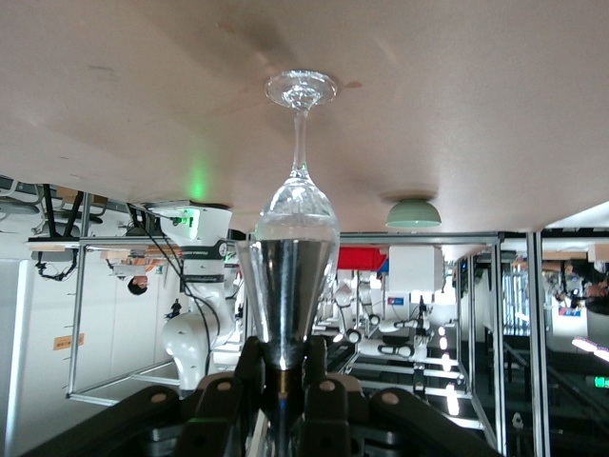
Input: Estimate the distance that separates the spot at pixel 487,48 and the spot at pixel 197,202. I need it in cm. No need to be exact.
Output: Estimated: 81 cm.
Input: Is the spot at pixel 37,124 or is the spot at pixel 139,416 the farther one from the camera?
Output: The spot at pixel 37,124 sits farther back.
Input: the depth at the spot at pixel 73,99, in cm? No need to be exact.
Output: Somewhere near 38 cm.
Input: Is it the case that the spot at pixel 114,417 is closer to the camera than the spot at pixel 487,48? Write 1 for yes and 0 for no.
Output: 1
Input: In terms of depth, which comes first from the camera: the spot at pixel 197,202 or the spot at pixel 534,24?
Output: It looks like the spot at pixel 534,24 is nearer.
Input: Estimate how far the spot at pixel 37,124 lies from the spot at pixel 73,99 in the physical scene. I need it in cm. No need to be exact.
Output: Best guess: 11 cm.
